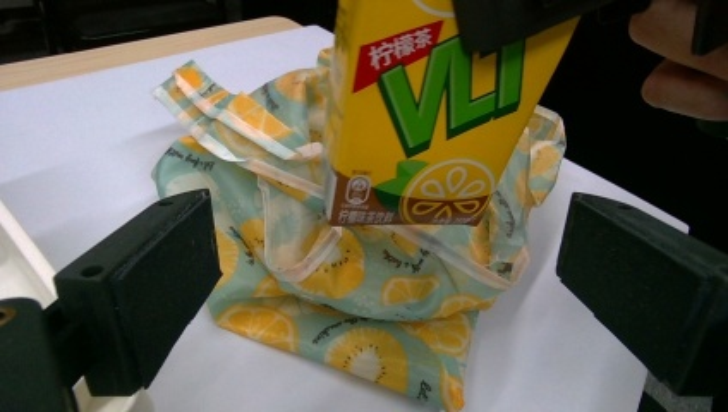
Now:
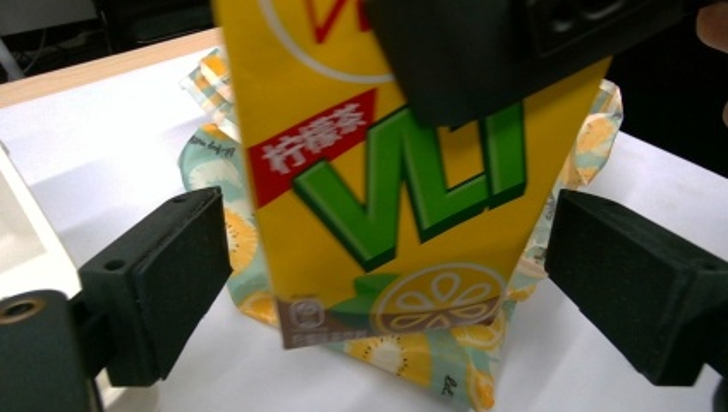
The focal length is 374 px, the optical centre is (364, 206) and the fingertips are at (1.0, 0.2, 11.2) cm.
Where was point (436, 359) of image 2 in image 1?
[412, 367]
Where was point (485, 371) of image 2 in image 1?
[456, 376]
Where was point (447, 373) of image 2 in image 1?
[422, 378]
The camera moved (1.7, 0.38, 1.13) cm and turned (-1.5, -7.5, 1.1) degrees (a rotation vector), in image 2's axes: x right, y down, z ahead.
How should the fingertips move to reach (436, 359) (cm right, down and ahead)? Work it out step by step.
Same point in image 1: (412, 367)
Lens distortion: small
With the camera's turn undone = (412, 367) rotated by (1.5, 7.5, -1.1) degrees = (465, 358)
Disparity in x = 465 - 436 = 29 px
Pixels from centre = 465 - 364 = 101 px
Depth = (focal length × move right - pixels from centre × move ahead) / disparity = (374 × 1.7 - 101 × 1.13) / 29 = (635.8 - 114.13) / 29 = 521.67 / 29 = 18.0 cm
Right of the camera = (x - centre x) × depth / focal length = (436 - 364) × 18.0 / 374 = 3.5 cm
Down from the camera = (y - centre y) × depth / focal length = (359 - 206) × 18.0 / 374 = 7.4 cm
Offset = (right, down, depth) - fingertips = (3.5, 7.4, 18.0) - (1.0, 0.2, 11.2) = (2.5, 7.2, 6.8) cm
Would the fingertips close on that exact spot? no
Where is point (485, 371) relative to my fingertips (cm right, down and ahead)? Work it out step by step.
Same point in image 1: (456, 376)
Lens distortion: small
With the camera's turn undone = (456, 376) rotated by (1.5, 7.5, -1.1) degrees = (512, 369)
Disparity in x = 512 - 485 = 27 px
Pixels from centre = 512 - 364 = 148 px
Depth = (focal length × move right - pixels from centre × move ahead) / disparity = (374 × 1.7 - 148 × 1.13) / 27 = (635.8 - 167.24) / 27 = 468.56 / 27 = 17.4 cm
Right of the camera = (x - centre x) × depth / focal length = (485 - 364) × 17.4 / 374 = 5.6 cm
Down from the camera = (y - centre y) × depth / focal length = (371 - 206) × 17.4 / 374 = 7.7 cm
Offset = (right, down, depth) - fingertips = (5.6, 7.7, 17.4) - (1.0, 0.2, 11.2) = (4.6, 7.5, 6.2) cm
Would the fingertips close on that exact spot? no
